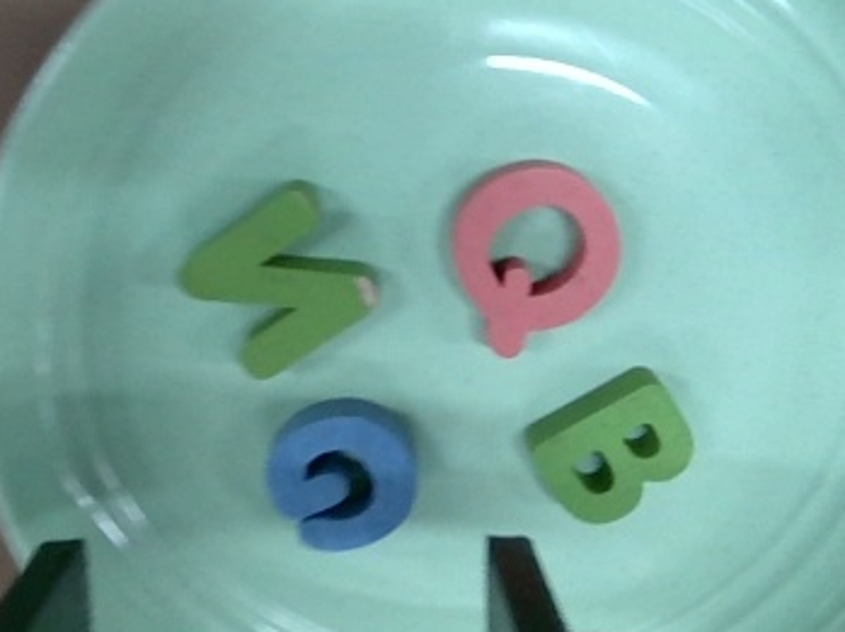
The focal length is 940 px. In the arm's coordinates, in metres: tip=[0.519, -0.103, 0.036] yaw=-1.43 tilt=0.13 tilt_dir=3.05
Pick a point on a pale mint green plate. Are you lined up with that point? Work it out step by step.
Pale mint green plate: pixel (826, 88)
Where the gripper would land: (297, 485)
Gap right in the image ~ 0.100 m
Gap up in the image ~ 0.081 m
Image right, in the arm's axes = (cos(yaw), sin(yaw)) = (cos(-1.43), sin(-1.43)) = (0.140, -0.990)
Image up, in the arm's axes = (-sin(yaw), cos(yaw)) = (0.990, 0.140)
Move = gap right * image right + gap up * image up = 0.100 * (0.140, -0.990) + 0.081 * (0.990, 0.140) = (0.094, -0.088) m
New position = tip + move = (0.519, -0.103) + (0.094, -0.088) = (0.613, -0.191) m
Distance to move = sqrt(0.094**2 + (-0.088)**2) = 0.129 m
Lined up (within 0.02 m)? 0.129 >= 0.02, so no
